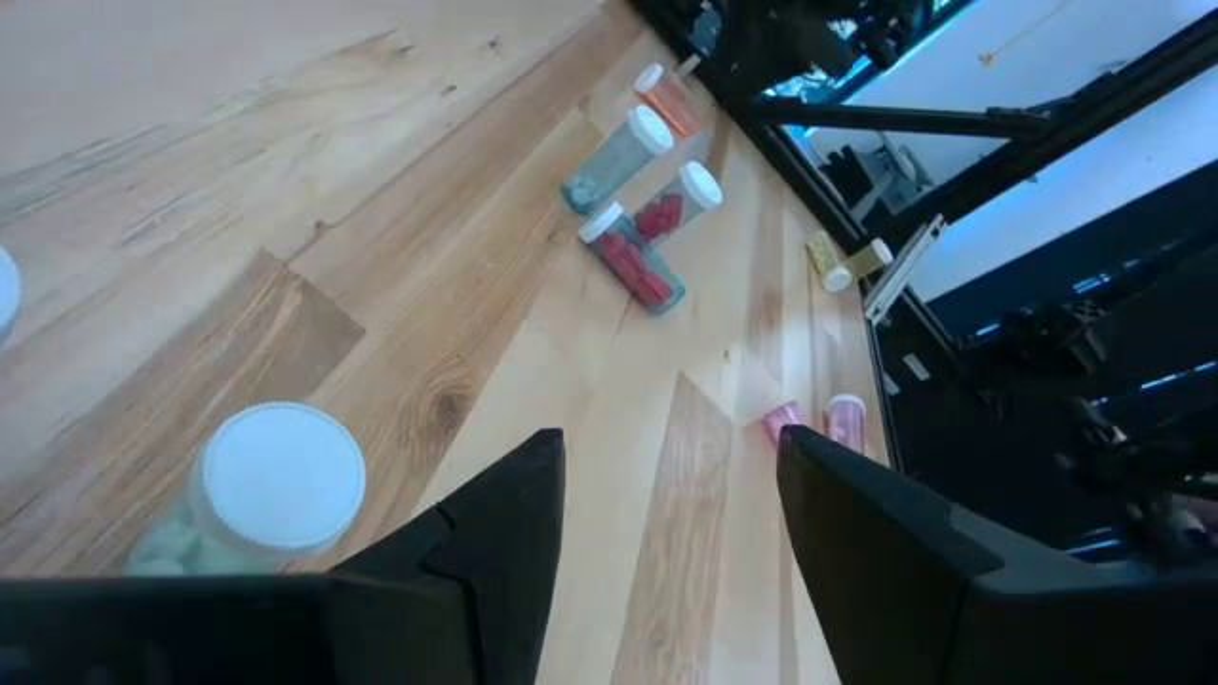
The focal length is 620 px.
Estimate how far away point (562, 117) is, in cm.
38.5
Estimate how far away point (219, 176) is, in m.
0.193
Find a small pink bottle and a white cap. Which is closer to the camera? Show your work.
Small pink bottle: at (844, 410), depth ~ 43.3 cm
White cap: at (649, 126), depth ~ 30.6 cm
Comparison: 30.6 < 43.3
Closer: white cap
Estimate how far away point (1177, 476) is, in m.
0.662
